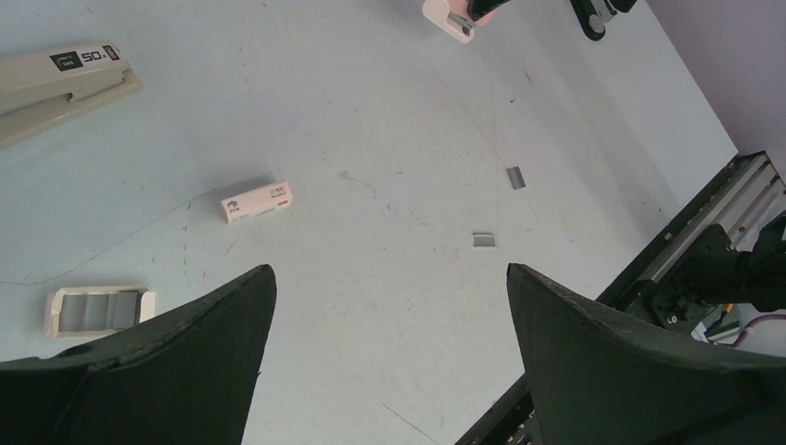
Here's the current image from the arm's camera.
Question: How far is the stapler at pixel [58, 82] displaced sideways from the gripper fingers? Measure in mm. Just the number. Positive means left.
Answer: 234

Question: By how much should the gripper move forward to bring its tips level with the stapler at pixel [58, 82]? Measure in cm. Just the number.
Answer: 17.2

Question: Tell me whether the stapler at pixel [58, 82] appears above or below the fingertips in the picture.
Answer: above

